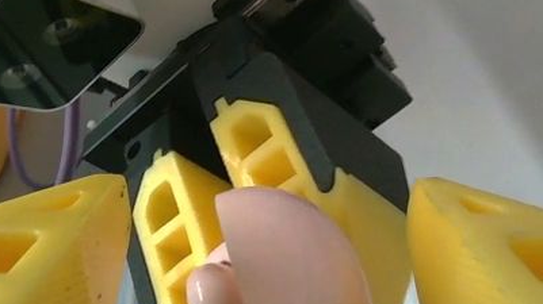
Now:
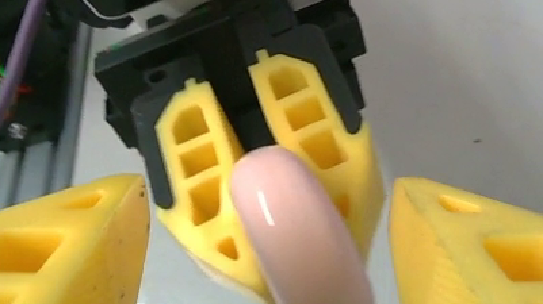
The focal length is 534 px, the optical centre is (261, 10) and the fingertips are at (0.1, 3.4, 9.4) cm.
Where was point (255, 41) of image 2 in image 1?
[212, 89]
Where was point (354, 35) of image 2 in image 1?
[354, 31]
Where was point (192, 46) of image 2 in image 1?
[167, 102]
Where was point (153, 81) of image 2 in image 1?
[130, 158]
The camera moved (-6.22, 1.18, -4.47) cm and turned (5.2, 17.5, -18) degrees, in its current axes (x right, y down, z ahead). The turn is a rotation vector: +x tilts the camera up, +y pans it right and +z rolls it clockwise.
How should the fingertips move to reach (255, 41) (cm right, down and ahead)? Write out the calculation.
In image 1: (212, 89)
Lens distortion: small
Without the rotation = (212, 89) rotated by (-5.2, -17.5, 18) degrees = (4, 100)
Parallax in x = 4 - 255 = -251 px
Pixels from centre = 4 - 261 = -257 px
Depth = (focal length * move right - pixels from centre * move ahead) / parallax = (534 * (-6.22) - (-257) * (-4.47)) / (-251) = (-3321.48 - 1148.79) / (-251) = -4470.27 / (-251) = 17.8 cm
Right of the camera = (x - centre x) * depth / focal length = (255 - 261) * 17.8 / 534 = -0.2 cm
Down from the camera = (y - centre y) * depth / focal length = (41 - 10) * 17.8 / 534 = 1.0 cm
From the fingertips = (right, down, depth) - fingertips = (-0.2, 1.0, 17.8) - (0.1, 3.4, 9.4) = (-0.3, -2.4, 8.4) cm
If I closed now, would that point be between the fingertips? no
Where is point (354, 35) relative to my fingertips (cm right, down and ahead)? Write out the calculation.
In image 1: (354, 31)
Lens distortion: small
Without the rotation = (354, 31) rotated by (-5.2, -17.5, 18) degrees = (173, 82)
Parallax in x = 173 - 354 = -181 px
Pixels from centre = 173 - 261 = -88 px
Depth = (focal length * move right - pixels from centre * move ahead) / parallax = (534 * (-6.22) - (-88) * (-4.47)) / (-181) = (-3321.48 - 393.36) / (-181) = -3714.84 / (-181) = 20.5 cm
Right of the camera = (x - centre x) * depth / focal length = (354 - 261) * 20.5 / 534 = 3.6 cm
Down from the camera = (y - centre y) * depth / focal length = (35 - 10) * 20.5 / 534 = 1.0 cm
From the fingertips = (right, down, depth) - fingertips = (3.6, 1.0, 20.5) - (0.1, 3.4, 9.4) = (3.5, -2.4, 11.1) cm
If I closed now, would that point be between the fingertips? no
